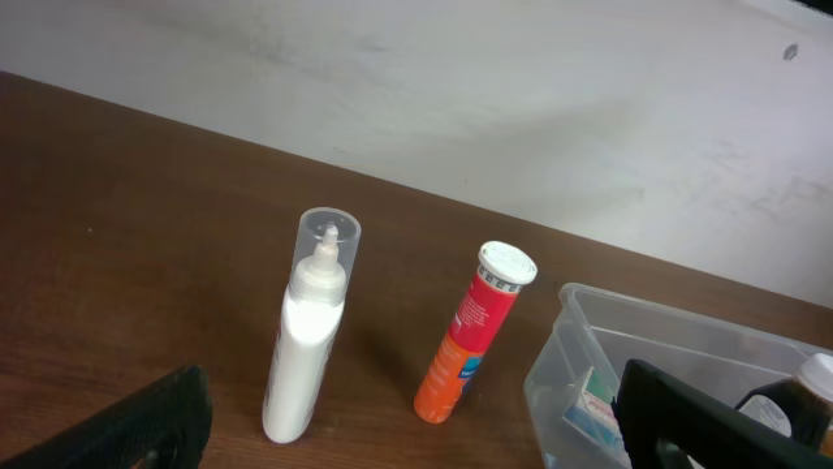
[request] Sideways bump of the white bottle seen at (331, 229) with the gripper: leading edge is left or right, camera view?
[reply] left
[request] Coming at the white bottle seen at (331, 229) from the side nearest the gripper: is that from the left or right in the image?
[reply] right
